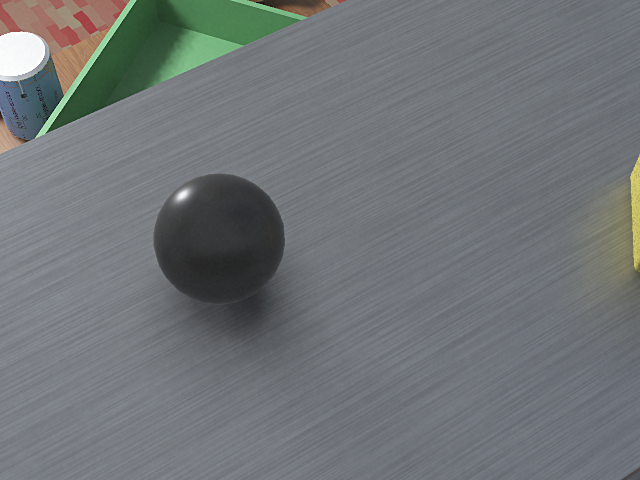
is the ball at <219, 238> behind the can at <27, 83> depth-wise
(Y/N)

N

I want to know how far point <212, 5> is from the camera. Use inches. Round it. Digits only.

49

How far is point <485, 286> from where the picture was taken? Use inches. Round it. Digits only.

18

